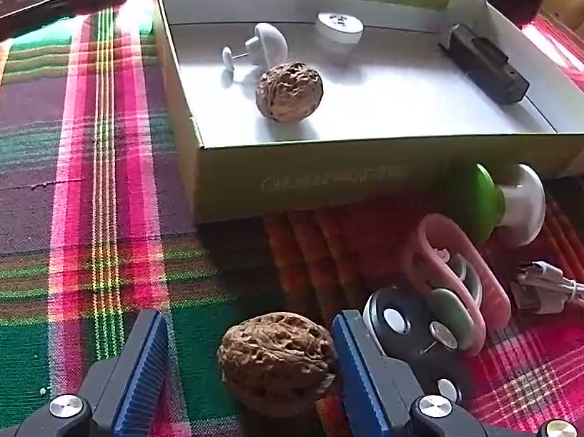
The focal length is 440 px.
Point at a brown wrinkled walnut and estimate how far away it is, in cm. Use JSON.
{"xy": [277, 358], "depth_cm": 10.2}
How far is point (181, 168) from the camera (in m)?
0.166
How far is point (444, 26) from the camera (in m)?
0.278
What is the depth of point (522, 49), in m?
0.246
